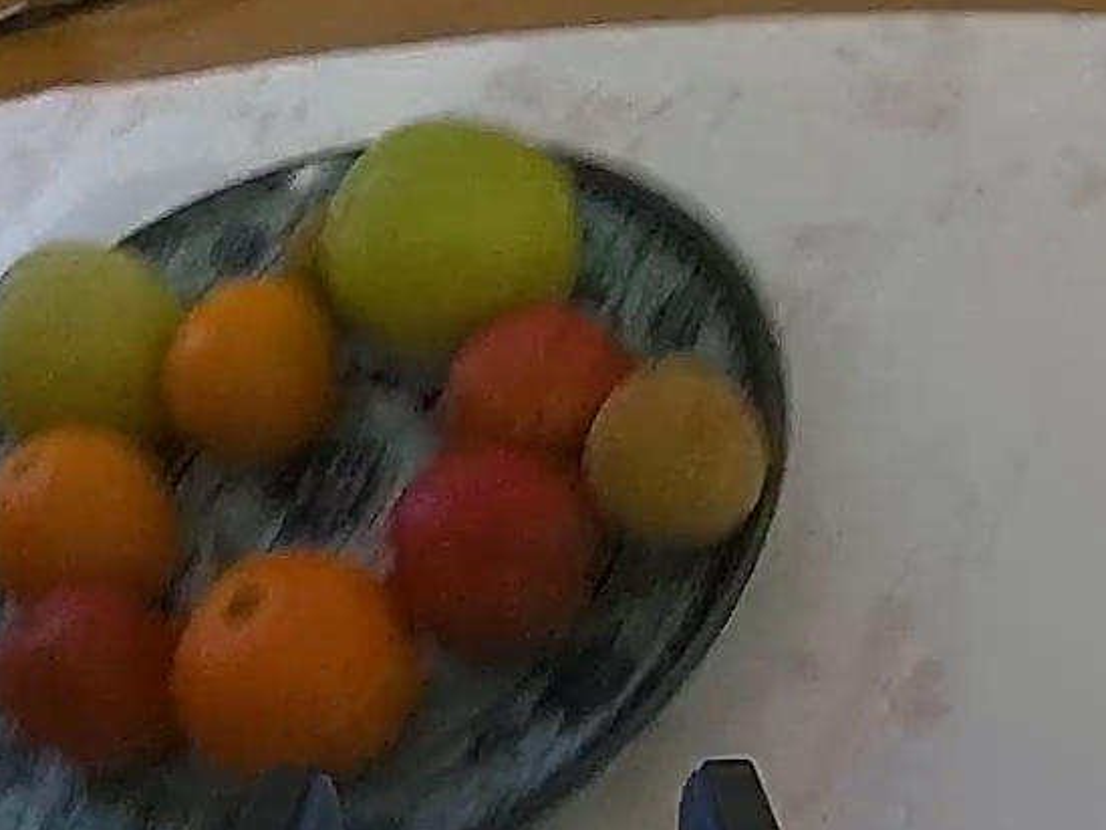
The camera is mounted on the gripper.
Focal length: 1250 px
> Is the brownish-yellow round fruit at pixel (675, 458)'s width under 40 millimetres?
yes
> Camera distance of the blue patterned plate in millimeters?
Around 173 millimetres.
